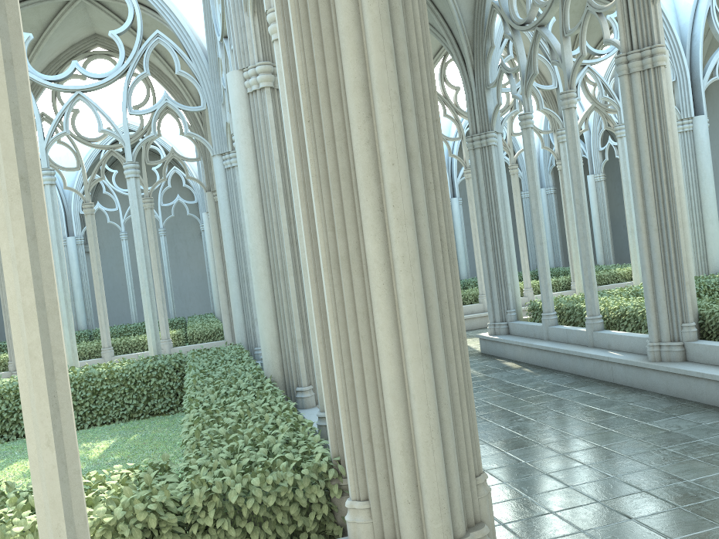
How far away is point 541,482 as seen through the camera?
5573 millimetres

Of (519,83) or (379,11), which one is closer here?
(379,11)

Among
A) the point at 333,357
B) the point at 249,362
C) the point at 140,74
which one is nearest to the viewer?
the point at 333,357

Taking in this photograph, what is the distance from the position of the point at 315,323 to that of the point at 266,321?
3.34 m

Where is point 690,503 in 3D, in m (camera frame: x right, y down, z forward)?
(2.32, 1.65, 4.77)

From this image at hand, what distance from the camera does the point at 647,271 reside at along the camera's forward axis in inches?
323

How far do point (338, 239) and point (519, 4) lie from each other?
1485 cm

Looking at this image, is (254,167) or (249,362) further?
(249,362)

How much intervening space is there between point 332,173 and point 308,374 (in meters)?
3.95

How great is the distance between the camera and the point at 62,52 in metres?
15.3

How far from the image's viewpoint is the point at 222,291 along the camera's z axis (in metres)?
16.0

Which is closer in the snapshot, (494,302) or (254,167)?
(254,167)

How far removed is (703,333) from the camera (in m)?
8.23

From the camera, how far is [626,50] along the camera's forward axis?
8232 mm

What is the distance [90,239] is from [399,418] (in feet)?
44.9

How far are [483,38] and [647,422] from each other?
25.7ft

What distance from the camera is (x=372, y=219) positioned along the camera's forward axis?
3.21 metres

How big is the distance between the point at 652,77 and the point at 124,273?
2351 cm

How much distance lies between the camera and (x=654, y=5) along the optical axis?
26.4ft

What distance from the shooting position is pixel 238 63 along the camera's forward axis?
22.9ft

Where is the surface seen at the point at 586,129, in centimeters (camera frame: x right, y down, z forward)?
(615, -379, 1853)

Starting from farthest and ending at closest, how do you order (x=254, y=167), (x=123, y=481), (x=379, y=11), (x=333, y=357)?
(x=254, y=167) → (x=123, y=481) → (x=333, y=357) → (x=379, y=11)

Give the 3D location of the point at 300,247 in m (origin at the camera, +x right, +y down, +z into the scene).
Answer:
(-0.48, -0.18, 5.54)
